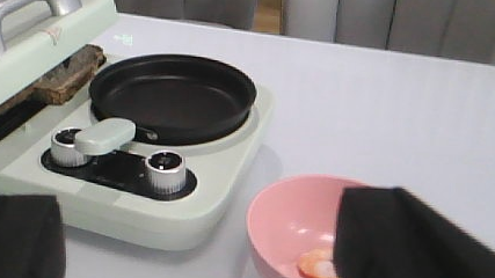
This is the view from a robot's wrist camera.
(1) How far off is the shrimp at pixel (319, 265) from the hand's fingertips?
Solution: 33.4 cm.
